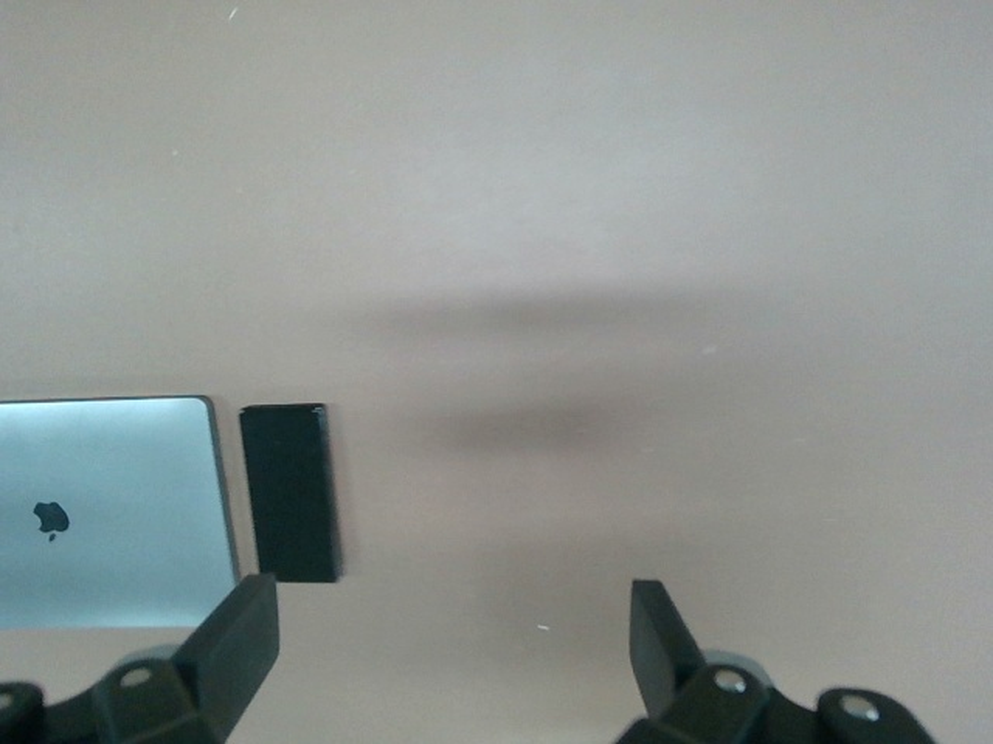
Looking at the picture, what's the actual width of the black phone?
A) 2.9 in
B) 0.9 in
C) 1.6 in
Answer:
A
Estimate the distance from the camera to the black phone.
A) 9.9 in
B) 19.6 in
C) 27.6 in
D) 13.9 in
Answer:
B
